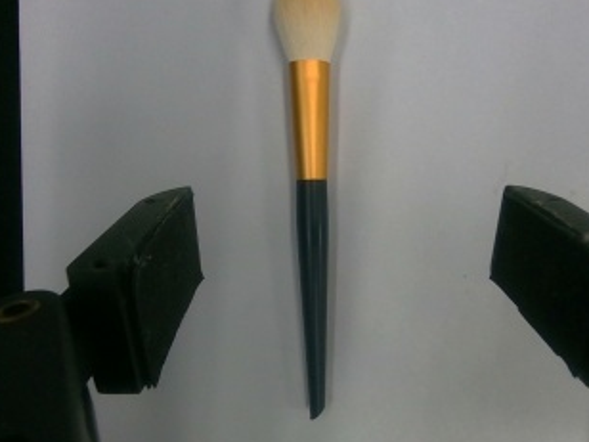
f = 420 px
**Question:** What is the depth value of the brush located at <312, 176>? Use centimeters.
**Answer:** 16.4 cm

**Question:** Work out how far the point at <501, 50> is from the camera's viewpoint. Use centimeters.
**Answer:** 17.2 cm

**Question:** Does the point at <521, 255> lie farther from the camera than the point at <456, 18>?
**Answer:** no

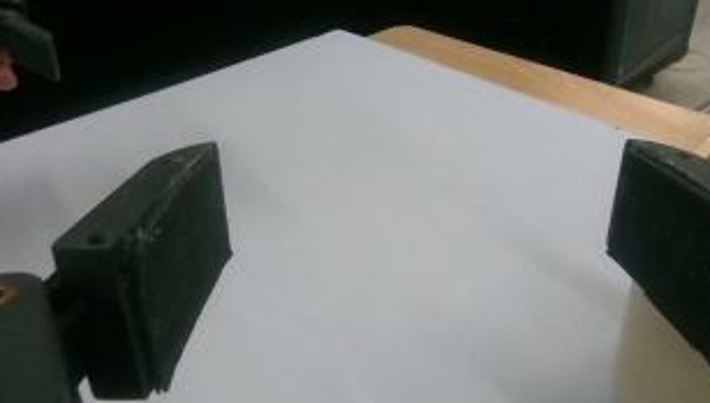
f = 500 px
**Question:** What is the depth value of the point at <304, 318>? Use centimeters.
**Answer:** 27.8 cm

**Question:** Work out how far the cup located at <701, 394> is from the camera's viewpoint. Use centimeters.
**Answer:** 15.9 cm

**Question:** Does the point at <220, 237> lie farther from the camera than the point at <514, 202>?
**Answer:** no

